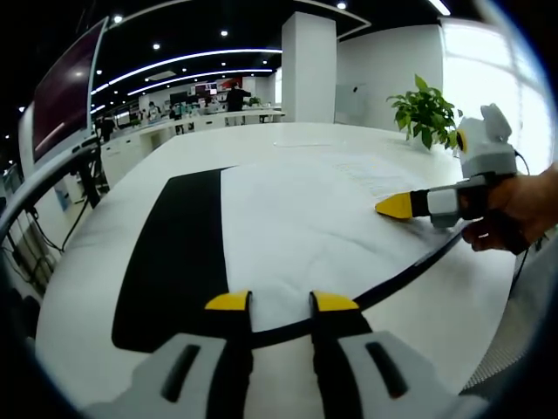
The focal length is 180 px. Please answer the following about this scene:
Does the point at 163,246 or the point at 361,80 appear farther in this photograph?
the point at 361,80

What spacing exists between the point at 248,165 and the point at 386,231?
0.270 m

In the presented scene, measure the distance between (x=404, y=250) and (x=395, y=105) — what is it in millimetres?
928

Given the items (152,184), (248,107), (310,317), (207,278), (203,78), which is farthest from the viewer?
(203,78)

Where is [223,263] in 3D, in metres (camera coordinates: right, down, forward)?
(-0.049, 0.046, 0.147)

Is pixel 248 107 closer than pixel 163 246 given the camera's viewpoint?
No

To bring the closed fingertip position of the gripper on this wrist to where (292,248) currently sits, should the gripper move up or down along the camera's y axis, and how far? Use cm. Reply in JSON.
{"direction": "up", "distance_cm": 2.4}

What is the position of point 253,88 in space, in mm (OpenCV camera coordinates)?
(-1063, -4579, 5823)

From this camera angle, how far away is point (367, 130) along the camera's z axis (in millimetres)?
991

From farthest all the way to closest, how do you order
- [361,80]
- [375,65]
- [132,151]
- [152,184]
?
1. [361,80]
2. [375,65]
3. [132,151]
4. [152,184]

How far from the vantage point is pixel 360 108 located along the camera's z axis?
267.1 centimetres

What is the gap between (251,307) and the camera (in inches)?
4.44

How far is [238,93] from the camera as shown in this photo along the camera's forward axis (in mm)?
3636

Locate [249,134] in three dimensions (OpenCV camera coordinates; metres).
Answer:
(-0.122, -0.290, 0.666)

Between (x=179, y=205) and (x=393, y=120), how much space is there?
9.676 ft

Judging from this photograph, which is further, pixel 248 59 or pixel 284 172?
pixel 248 59

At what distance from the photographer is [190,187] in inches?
10.88

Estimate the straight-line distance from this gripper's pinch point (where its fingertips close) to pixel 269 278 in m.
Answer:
0.023

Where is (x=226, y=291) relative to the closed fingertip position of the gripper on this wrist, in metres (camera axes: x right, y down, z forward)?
(-0.045, 0.003, 0.009)

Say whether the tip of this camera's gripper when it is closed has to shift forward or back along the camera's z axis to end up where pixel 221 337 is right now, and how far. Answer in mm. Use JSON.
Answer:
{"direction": "back", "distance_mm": 58}

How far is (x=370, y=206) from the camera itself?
20.9 centimetres

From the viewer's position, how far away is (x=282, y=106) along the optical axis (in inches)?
111.24

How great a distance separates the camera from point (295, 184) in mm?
265

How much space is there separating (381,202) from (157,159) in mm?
587

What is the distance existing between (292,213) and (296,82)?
9.123ft

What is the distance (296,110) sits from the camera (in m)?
2.483

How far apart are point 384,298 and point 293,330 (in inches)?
2.92
